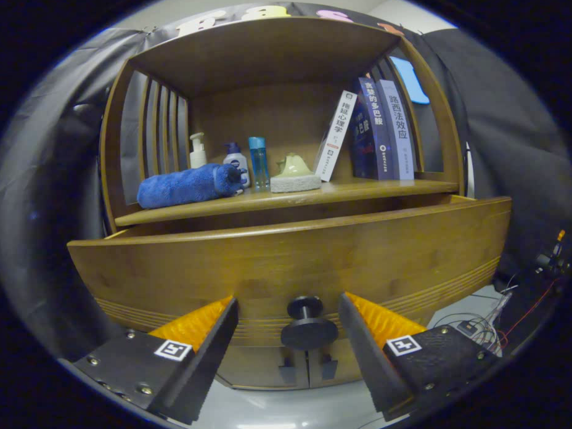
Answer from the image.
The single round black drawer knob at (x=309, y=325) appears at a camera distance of 11.5 cm.
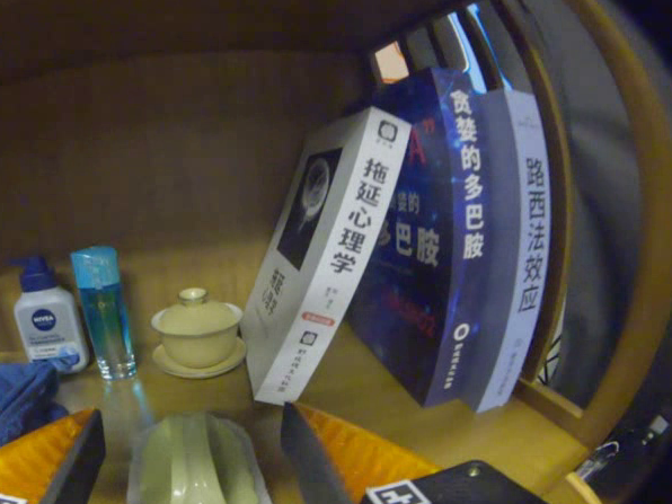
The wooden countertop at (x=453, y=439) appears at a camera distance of 22.7 cm.
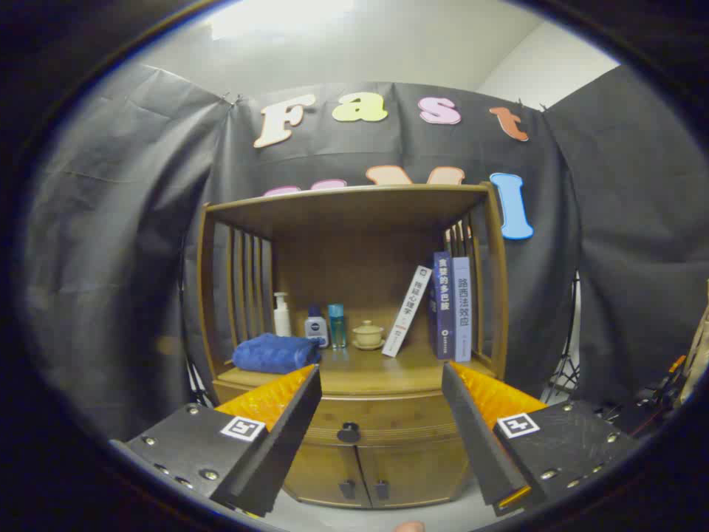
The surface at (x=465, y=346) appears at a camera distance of 44.7 cm.
